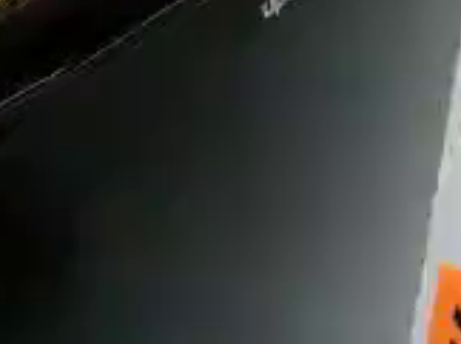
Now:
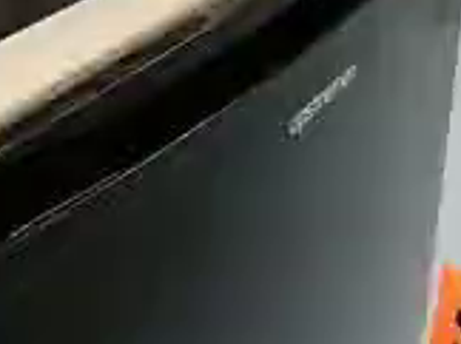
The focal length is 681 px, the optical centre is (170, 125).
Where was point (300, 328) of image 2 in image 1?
[287, 190]
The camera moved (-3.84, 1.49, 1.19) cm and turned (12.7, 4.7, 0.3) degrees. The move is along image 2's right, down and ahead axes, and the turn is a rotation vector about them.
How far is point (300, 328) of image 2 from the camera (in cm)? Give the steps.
In image 1: (287, 190)
Lens distortion: small
Without the rotation = (287, 190) rotated by (-12.7, -4.7, -0.3) degrees = (235, 346)
Shift in x = 235 - 300 = -65 px
Pixels from centre = 235 - 170 = 65 px
Depth = (focal length * move right - pixels from centre * move ahead) / shift = (681 * (-3.84) - 65 * 1.19) / (-65) = (-2615.04 - 77.35) / (-65) = -2692.39 / (-65) = 41.4 cm
